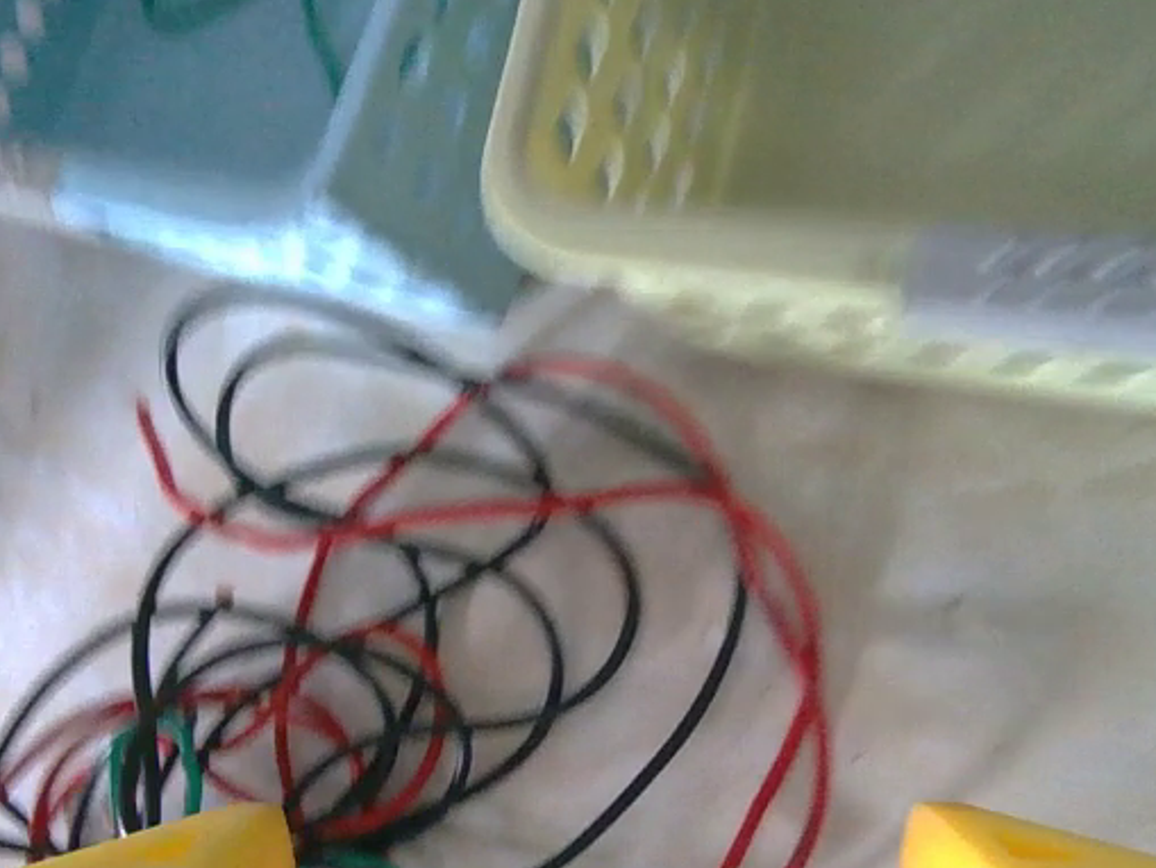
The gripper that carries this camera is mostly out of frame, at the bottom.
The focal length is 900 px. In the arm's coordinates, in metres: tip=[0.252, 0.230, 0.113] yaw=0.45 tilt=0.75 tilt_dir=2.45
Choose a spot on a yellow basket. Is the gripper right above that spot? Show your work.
Yellow basket: pixel (970, 171)
Going straight down, the gripper lands at: (769, 779)
Gap right in the image ≈ 0.051 m
Gap up in the image ≈ 0.125 m
Image right, in the arm's axes = (cos(yaw), sin(yaw)) = (cos(0.45), sin(0.45)) = (0.900, 0.435)
Image up, in the arm's axes = (-sin(yaw), cos(yaw)) = (-0.435, 0.900)
Move = gap right · image right + gap up · image up = 0.051 · (0.900, 0.435) + 0.125 · (-0.435, 0.900) = (-0.008, 0.135) m
New position = tip + move = (0.252, 0.230) + (-0.008, 0.135) = (0.244, 0.365) m
Distance to move = √((-0.008)² + 0.135²) = 0.135 m
Lined up (within 0.02 m)? 0.135 ≥ 0.02, so no
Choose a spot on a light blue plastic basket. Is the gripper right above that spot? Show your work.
Light blue plastic basket: pixel (23, 87)
Going straight down, the gripper lands at: (769, 779)
Gap right in the image ≈ -0.223 m
Gap up in the image ≈ 0.210 m
Image right, in the arm's axes = (cos(yaw), sin(yaw)) = (cos(0.45), sin(0.45)) = (0.900, 0.435)
Image up, in the arm's axes = (-sin(yaw), cos(yaw)) = (-0.435, 0.900)
Move = gap right · image right + gap up · image up = -0.223 · (0.900, 0.435) + 0.210 · (-0.435, 0.900) = (-0.292, 0.092) m
New position = tip + move = (0.252, 0.230) + (-0.292, 0.092) = (-0.040, 0.322) m
Distance to move = √((-0.292)² + 0.092²) = 0.306 m
Lined up (within 0.02 m)? 0.306 ≥ 0.02, so no
